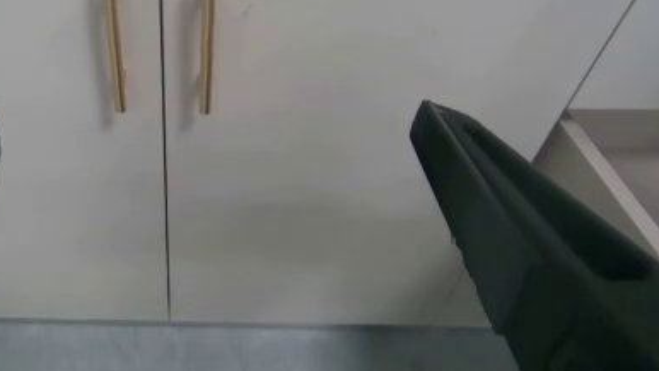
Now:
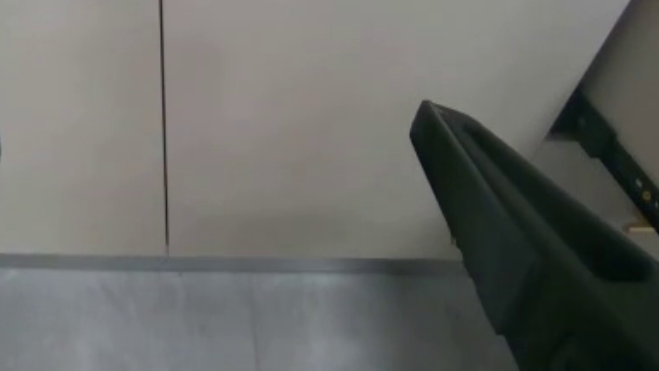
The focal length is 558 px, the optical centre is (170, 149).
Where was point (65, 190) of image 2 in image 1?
[83, 273]
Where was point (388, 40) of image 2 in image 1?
[350, 172]
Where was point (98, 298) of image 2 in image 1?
[108, 351]
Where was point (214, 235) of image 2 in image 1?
[209, 305]
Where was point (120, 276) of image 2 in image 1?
[127, 331]
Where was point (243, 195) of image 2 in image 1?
[233, 278]
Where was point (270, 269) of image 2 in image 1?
[259, 325]
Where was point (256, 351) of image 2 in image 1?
out of view
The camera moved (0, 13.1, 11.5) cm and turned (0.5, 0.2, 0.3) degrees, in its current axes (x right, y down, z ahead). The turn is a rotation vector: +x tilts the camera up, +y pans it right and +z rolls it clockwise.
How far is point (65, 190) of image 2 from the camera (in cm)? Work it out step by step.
Match in image 1: (83, 273)
Lens distortion: small
With the camera's turn undone = (83, 273) rotated by (-0.5, -0.2, -0.3) degrees = (81, 279)
Parallax in y = 279 - 190 = 89 px
Pixels from centre = 279 - 149 = 130 px
Depth = (focal length * move down - pixels from centre * move ahead) / parallax = (558 * 13.1 - 130 * 11.5) / 89 = (7309.8 - 1495) / 89 = 5814.8 / 89 = 65.3 cm
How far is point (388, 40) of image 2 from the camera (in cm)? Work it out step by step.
Match in image 1: (350, 172)
Lens distortion: small
With the camera's turn undone = (350, 172) rotated by (-0.5, -0.2, -0.3) degrees = (348, 176)
Parallax in y = 176 - 40 = 136 px
Pixels from centre = 176 - 149 = 27 px
Depth = (focal length * move down - pixels from centre * move ahead) / parallax = (558 * 13.1 - 27 * 11.5) / 136 = (7309.8 - 310.5) / 136 = 6999.3 / 136 = 51.5 cm
